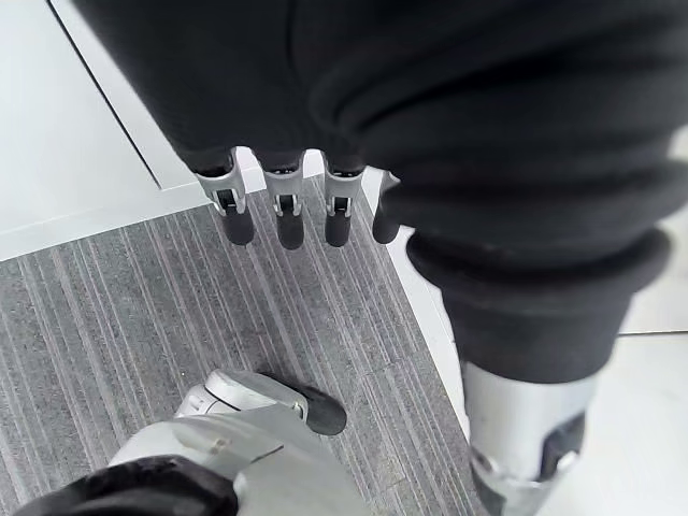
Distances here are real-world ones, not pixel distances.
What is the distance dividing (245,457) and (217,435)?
0.077ft

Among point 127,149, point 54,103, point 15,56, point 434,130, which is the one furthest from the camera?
point 127,149

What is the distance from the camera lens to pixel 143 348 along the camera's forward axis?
21.71 inches

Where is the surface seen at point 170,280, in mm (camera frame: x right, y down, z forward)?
(-324, 25, 577)

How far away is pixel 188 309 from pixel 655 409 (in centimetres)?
64.5

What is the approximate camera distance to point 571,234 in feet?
0.145

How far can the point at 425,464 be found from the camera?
25.42 inches

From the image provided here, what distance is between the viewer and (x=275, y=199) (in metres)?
0.181

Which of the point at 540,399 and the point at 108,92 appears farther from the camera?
the point at 108,92

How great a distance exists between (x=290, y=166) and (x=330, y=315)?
0.510 meters

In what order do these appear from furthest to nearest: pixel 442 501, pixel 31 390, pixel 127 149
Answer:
pixel 442 501 > pixel 31 390 > pixel 127 149

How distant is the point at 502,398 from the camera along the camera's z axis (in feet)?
0.220

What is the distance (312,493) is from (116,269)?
1.795ft

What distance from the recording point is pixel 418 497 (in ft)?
2.076

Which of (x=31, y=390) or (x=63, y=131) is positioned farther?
(x=31, y=390)

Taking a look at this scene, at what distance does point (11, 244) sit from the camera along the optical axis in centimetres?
49.2

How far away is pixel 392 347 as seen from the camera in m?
0.667

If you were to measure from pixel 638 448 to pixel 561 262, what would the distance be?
454 mm

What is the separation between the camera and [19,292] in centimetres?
52.2

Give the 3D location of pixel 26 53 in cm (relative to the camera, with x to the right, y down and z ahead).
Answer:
(-26.0, -16.9, 25.1)

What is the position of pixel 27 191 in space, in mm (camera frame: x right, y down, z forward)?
(-409, -93, 405)

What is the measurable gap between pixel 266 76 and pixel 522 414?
83 millimetres

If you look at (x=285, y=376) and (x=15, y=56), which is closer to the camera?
(x=15, y=56)
